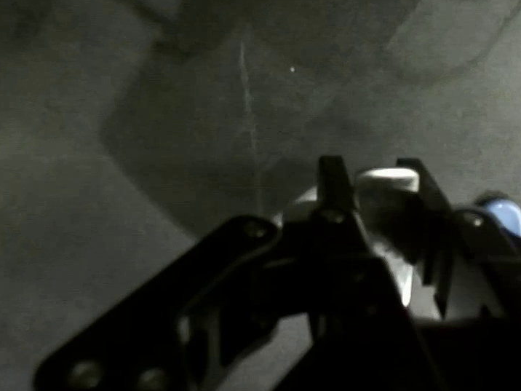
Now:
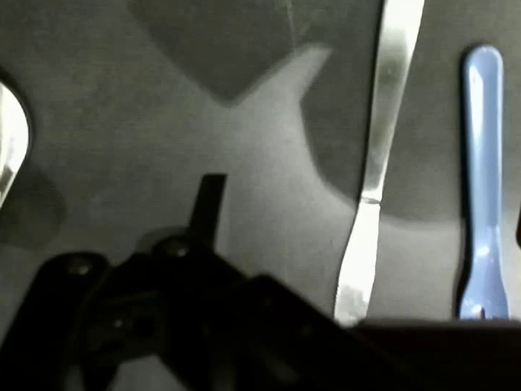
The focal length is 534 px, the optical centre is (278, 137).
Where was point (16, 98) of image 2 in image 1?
out of view
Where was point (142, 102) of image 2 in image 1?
[56, 240]
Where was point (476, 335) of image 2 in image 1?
on the gripper
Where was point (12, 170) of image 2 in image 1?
out of view
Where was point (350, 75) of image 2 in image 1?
hidden
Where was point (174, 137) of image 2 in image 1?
[95, 286]
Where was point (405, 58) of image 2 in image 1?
hidden
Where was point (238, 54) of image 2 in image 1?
[184, 187]
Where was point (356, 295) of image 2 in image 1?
out of view
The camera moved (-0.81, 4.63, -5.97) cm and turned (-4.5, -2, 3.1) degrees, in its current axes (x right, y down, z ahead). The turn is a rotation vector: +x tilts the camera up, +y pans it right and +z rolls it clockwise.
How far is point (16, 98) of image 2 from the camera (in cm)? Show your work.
In image 1: out of view, so can't triangulate
Estimated depth: about 26.4 cm
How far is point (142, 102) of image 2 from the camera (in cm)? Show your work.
In image 1: (56, 240)
Lens distortion: small
Without the rotation = (56, 240) rotated by (4.5, 2, -3.1) degrees = (85, 207)
Disparity in y = 207 - 102 = 105 px
Pixels from centre = 207 - 137 = 70 px
Depth = (focal length * move down - pixels from centre * move ahead) / disparity = (534 * 4.63 - 70 * (-5.97)) / 105 = (2472.42 - (-417.9)) / 105 = 2890.32 / 105 = 27.5 cm
